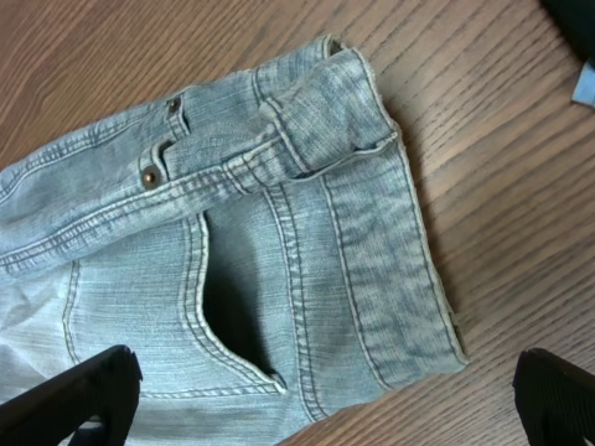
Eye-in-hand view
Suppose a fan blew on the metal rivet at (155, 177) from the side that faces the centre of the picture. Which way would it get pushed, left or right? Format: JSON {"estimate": "left"}
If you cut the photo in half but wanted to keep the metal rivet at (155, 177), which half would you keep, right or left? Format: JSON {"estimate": "left"}
